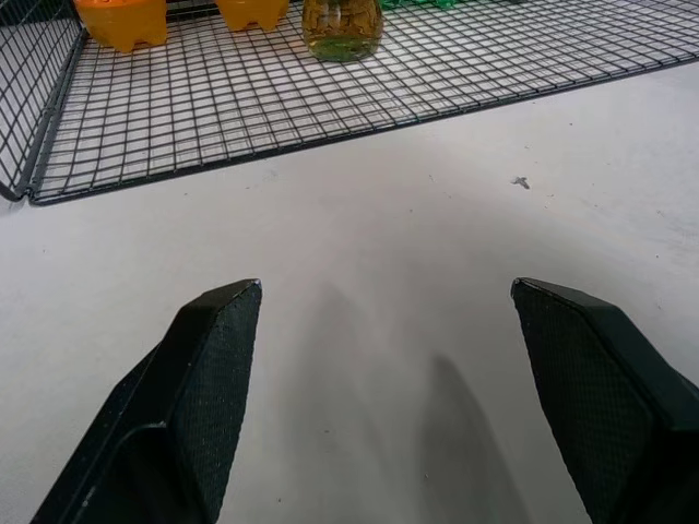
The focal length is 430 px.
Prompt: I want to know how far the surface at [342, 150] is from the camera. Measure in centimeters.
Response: Roughly 21 centimeters.

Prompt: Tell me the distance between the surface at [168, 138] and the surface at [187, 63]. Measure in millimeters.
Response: Around 102 millimeters, point to point.

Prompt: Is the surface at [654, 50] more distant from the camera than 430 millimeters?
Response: No.

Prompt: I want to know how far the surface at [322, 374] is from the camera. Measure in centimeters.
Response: About 12 centimeters.

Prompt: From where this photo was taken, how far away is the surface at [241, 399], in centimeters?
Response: Close to 9 centimeters.

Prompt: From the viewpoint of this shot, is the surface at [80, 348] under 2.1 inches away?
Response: No.

